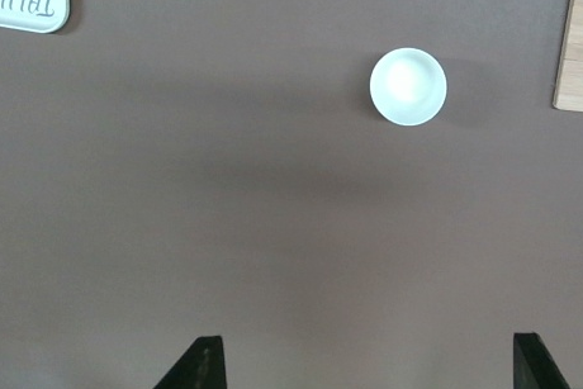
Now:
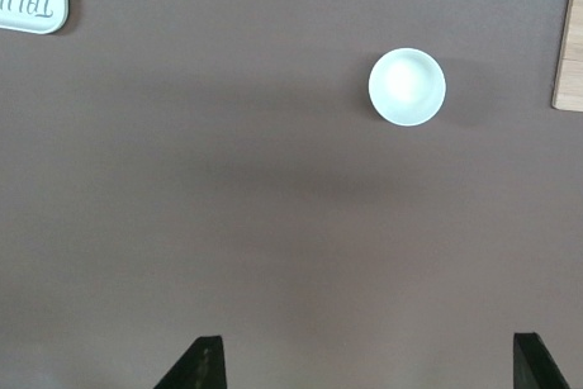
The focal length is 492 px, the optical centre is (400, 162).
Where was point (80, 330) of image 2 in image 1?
[80, 329]
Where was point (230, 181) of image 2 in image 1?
[230, 181]
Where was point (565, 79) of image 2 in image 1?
[566, 79]
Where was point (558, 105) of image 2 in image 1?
[559, 105]
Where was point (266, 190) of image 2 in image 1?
[267, 190]
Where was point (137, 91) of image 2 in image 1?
[138, 91]
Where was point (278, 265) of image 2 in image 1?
[278, 264]
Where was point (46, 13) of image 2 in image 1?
[47, 12]
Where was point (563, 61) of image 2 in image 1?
[564, 61]
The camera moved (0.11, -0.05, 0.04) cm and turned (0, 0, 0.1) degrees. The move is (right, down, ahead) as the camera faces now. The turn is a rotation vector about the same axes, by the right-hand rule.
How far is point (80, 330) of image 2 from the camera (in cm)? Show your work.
Same point in image 1: (80, 329)
Lens distortion: small
Corrected for the turn = (80, 329) rotated by (0, 0, -0.1) degrees = (80, 330)
Parallax in x = 80 − 80 = 0 px, too small to triangulate
Depth by eye ≈ 66.9 cm
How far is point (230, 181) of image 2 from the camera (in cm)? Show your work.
Same point in image 1: (230, 181)
Lens distortion: small
Corrected for the turn = (230, 181) rotated by (0, 0, -0.1) degrees = (230, 181)
Parallax in x = 230 − 230 = 0 px, too small to triangulate
Depth by eye ≈ 60.3 cm
